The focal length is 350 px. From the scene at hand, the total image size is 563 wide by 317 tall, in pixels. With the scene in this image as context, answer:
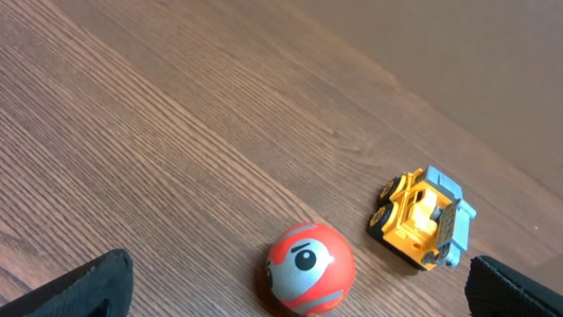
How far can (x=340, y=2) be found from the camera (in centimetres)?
56.1

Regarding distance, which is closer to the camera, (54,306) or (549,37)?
(54,306)

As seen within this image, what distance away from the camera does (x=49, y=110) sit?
267mm

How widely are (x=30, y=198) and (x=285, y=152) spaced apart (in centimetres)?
20.4

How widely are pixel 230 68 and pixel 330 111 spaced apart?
131mm

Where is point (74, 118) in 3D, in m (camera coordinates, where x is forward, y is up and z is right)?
(0.271, 0.031, -0.158)

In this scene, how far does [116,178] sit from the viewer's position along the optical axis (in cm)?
25.3

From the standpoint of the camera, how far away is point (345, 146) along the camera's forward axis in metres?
0.392

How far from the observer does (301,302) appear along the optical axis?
20.9cm

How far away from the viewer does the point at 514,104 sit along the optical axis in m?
0.511

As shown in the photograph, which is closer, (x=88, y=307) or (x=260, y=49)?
(x=88, y=307)

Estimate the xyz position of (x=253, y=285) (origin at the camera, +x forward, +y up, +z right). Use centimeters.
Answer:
(24.3, -8.8, -1.9)

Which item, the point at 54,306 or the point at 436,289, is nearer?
the point at 54,306

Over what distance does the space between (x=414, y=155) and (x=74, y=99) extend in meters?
0.377

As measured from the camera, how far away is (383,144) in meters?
0.429

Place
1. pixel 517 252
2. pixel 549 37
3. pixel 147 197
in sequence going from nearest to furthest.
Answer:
1. pixel 147 197
2. pixel 517 252
3. pixel 549 37

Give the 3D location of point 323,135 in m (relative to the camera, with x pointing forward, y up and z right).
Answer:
(0.388, 0.027, 0.049)

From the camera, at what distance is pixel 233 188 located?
0.951 feet

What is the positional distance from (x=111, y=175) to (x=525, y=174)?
605mm

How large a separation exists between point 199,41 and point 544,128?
525 mm

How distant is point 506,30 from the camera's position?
0.468m

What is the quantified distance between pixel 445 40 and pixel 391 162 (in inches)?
9.73

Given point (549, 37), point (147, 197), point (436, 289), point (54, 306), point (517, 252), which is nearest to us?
point (54, 306)
